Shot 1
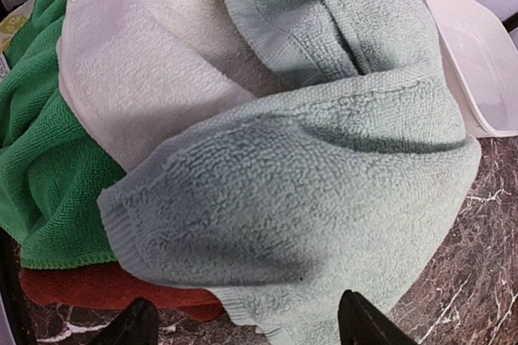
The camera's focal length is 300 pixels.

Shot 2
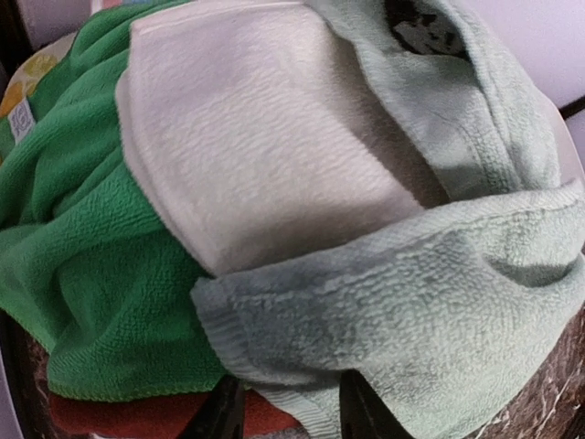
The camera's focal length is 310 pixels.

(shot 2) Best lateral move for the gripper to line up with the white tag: left.
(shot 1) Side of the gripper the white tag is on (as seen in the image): left
